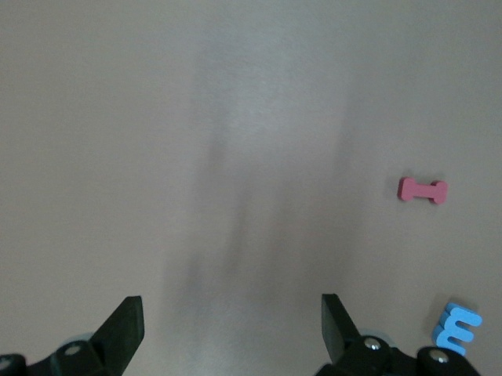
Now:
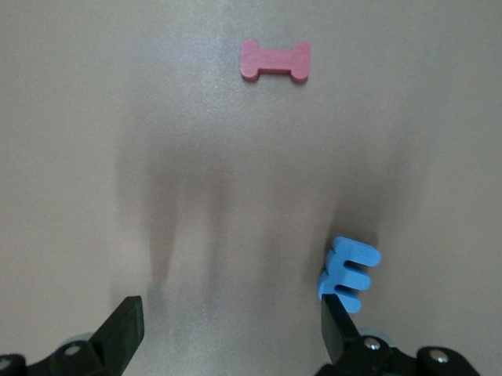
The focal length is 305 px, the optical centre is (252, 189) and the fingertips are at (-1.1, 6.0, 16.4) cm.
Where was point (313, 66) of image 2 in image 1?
[447, 197]
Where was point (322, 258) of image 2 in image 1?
[439, 317]
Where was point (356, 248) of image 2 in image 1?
[464, 313]
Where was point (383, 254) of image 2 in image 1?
[486, 319]
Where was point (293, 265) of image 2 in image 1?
[416, 319]
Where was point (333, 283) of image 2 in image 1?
[447, 335]
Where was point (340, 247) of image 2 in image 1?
[453, 310]
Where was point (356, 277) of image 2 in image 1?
[463, 332]
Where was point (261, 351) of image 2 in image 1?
out of view
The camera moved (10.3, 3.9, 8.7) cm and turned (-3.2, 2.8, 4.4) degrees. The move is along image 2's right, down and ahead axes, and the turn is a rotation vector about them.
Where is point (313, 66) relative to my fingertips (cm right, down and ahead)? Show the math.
Match in image 1: (447, 197)
Lens distortion: small
Corrected for the turn = (447, 197) rotated by (3.2, -2.8, -4.4) degrees = (426, 166)
Disparity in x = 426 - 313 = 113 px
Pixels from centre = 426 - 252 = 174 px
Depth = (focal length * move right - pixels from centre * move ahead) / disparity = (305 * 10.3 - 174 * 8.7) / 113 = (3141.5 - 1513.8) / 113 = 1627.7 / 113 = 14.4 cm
Right of the camera = (x - centre x) * depth / focal length = (313 - 252) * 14.4 / 305 = 2.9 cm
Down from the camera = (y - centre y) * depth / focal length = (66 - 189) * 14.4 / 305 = -5.8 cm
Offset = (right, down, depth) - fingertips = (2.9, -5.8, 14.4) - (-1.1, 6.0, 16.4) = (4.0, -11.8, -2.0) cm
Between the fingers? no
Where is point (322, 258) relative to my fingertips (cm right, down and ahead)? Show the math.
Match in image 1: (439, 317)
Lens distortion: small
Corrected for the turn = (439, 317) rotated by (3.2, -2.8, -4.4) degrees = (424, 281)
Disparity in x = 424 - 322 = 102 px
Pixels from centre = 424 - 252 = 172 px
Depth = (focal length * move right - pixels from centre * move ahead) / disparity = (305 * 10.3 - 172 * 8.7) / 102 = (3141.5 - 1496.4) / 102 = 1645.1 / 102 = 16.1 cm
Right of the camera = (x - centre x) * depth / focal length = (322 - 252) * 16.1 / 305 = 3.7 cm
Down from the camera = (y - centre y) * depth / focal length = (258 - 189) * 16.1 / 305 = 3.6 cm
Offset = (right, down, depth) - fingertips = (3.7, 3.6, 16.1) - (-1.1, 6.0, 16.4) = (4.8, -2.4, -0.3) cm
Between the fingers? no
